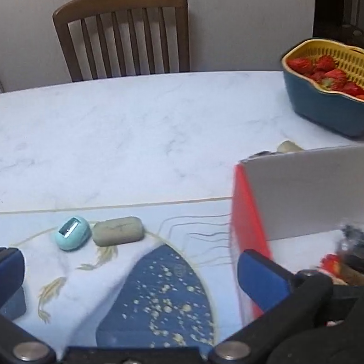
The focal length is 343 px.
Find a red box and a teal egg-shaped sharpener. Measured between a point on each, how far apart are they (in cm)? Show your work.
Red box: pixel (248, 227), depth ≈ 22.9 cm
Teal egg-shaped sharpener: pixel (72, 233), depth ≈ 34.3 cm
Gap across the image ≈ 14.6 cm
Depth gap = 34.3 - 22.9 = 11.4 cm
Total distance = sqrt(gap across the image^2 + depth gap^2) = sqrt(14.6^2 + 11.4^2) = 18.5 cm
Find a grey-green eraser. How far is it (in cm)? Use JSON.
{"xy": [118, 230], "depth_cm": 34.2}
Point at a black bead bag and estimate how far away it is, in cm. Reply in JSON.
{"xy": [363, 243], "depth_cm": 25.1}
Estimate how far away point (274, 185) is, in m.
0.268
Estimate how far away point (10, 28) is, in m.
1.170
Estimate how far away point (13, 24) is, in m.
1.161
